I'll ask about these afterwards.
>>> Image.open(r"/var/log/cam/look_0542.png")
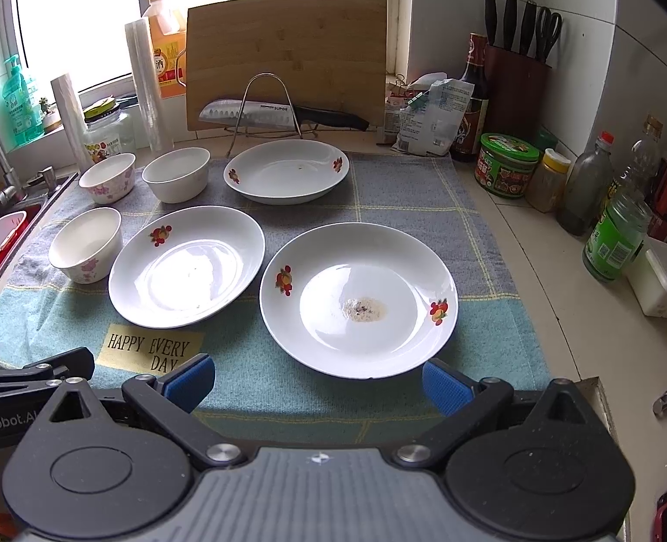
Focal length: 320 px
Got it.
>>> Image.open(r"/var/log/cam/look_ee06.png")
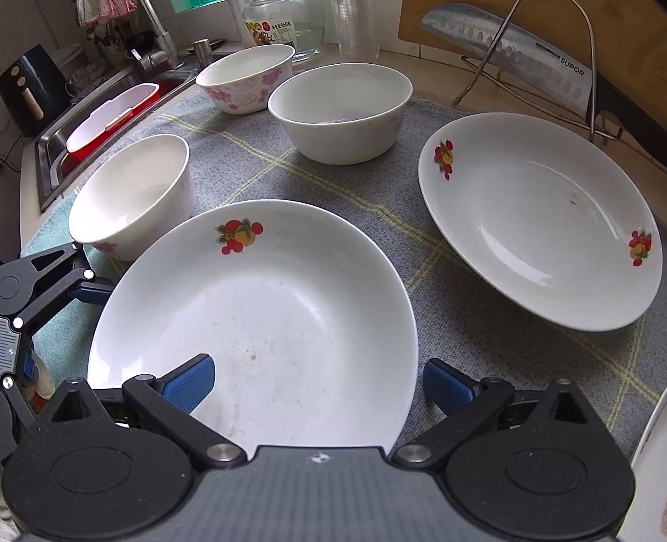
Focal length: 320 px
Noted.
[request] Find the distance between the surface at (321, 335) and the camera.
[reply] 16.5 cm
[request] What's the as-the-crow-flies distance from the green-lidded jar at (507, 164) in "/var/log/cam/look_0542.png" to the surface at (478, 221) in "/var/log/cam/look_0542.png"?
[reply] 11.6 cm
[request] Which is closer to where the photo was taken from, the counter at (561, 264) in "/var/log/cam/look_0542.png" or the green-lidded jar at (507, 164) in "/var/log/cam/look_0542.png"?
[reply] the counter
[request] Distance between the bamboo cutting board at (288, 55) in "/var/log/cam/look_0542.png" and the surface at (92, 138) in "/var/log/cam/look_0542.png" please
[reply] 41.1 cm
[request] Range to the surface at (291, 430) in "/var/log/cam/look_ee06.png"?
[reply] 14.0 cm
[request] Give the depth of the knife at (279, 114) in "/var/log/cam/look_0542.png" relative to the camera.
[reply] 49.9 cm
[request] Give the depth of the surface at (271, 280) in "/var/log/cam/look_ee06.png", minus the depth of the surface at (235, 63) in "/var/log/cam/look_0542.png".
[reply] -27.1 cm
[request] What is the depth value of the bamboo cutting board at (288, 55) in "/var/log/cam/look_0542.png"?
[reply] 45.8 cm
